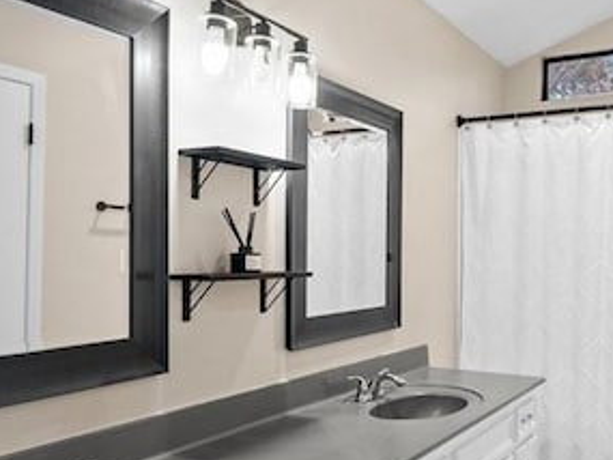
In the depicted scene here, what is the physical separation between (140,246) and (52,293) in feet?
0.80

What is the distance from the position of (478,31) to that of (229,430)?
235 centimetres

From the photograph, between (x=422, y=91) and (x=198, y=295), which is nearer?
(x=198, y=295)

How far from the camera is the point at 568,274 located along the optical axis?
313 cm

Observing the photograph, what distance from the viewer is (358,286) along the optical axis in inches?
104

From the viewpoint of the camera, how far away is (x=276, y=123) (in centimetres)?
224

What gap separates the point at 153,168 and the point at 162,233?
16 cm

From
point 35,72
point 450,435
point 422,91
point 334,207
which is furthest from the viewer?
point 422,91

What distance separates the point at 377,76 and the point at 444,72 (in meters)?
0.63

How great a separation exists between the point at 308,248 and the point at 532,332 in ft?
4.57

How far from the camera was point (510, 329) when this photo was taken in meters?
3.26

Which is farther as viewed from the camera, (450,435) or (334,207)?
(334,207)

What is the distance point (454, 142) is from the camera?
3407mm

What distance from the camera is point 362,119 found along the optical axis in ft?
8.68

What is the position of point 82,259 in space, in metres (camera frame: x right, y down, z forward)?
(-0.49, 0.06, 1.65)

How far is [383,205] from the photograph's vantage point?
282 cm

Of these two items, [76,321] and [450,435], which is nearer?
[76,321]

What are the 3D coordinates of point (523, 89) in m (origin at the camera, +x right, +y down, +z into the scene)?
(1.22, -0.79, 3.83)

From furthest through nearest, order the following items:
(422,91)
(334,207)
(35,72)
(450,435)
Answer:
(422,91)
(334,207)
(450,435)
(35,72)

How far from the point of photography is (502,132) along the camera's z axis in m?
3.32

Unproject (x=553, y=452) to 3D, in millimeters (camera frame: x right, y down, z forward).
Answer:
(1153, 1033, 3176)

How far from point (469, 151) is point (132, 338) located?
2.16 meters

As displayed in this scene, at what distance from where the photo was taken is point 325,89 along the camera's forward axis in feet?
8.02
